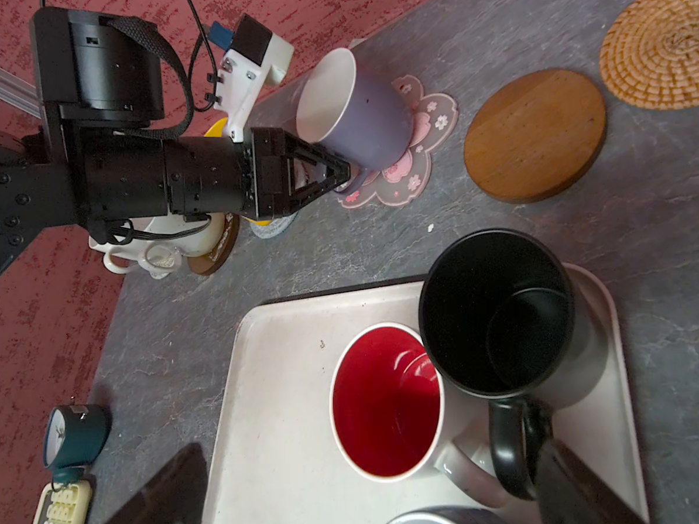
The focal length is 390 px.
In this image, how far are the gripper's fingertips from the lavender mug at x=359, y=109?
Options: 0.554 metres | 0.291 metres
0.291 metres
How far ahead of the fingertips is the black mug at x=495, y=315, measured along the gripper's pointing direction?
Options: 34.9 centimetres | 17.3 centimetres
17.3 centimetres
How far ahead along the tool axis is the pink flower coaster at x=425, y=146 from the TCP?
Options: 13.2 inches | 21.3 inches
13.2 inches
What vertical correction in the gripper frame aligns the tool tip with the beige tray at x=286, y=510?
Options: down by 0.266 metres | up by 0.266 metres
down by 0.266 metres
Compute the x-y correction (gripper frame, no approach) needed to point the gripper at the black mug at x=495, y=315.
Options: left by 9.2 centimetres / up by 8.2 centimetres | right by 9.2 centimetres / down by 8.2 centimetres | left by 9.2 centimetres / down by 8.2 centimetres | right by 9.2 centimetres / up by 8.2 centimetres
right by 9.2 centimetres / down by 8.2 centimetres
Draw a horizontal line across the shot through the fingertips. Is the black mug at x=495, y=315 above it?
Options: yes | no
yes
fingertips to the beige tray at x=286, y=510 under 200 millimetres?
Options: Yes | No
No
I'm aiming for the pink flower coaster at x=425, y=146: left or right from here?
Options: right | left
right
